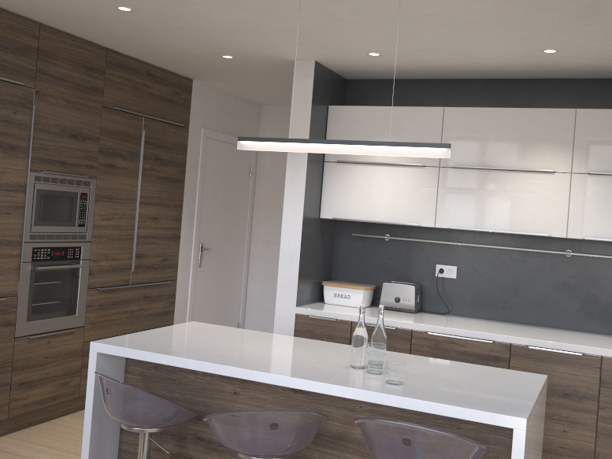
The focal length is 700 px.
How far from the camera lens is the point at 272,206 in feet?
22.2

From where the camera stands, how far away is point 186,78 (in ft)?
18.5

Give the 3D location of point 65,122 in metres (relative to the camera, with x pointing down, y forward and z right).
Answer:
(-0.68, 4.47, -1.53)

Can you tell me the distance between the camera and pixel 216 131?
6105mm

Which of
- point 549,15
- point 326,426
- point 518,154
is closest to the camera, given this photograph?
point 326,426

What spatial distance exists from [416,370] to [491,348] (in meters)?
1.33

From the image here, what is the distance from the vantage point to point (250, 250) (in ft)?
22.5

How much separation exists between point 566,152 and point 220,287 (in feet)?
11.0

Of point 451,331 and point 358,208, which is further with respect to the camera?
point 358,208

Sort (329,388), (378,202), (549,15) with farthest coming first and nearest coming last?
(378,202)
(549,15)
(329,388)

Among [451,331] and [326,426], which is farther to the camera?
[451,331]

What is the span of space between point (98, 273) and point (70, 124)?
41.5 inches

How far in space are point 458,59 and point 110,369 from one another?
270cm

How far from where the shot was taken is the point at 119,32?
4.31 metres

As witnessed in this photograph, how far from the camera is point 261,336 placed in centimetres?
350

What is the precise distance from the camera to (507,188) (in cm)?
438

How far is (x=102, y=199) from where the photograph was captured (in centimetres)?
485

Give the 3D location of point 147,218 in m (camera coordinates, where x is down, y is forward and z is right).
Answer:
(-0.08, 5.33, -1.20)

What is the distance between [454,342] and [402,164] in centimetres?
123

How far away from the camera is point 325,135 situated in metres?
4.89

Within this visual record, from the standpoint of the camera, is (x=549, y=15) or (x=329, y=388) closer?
(x=329, y=388)

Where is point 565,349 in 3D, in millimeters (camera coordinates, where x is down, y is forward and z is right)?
(688, 3970, 1481)

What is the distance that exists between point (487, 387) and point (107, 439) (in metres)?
1.69
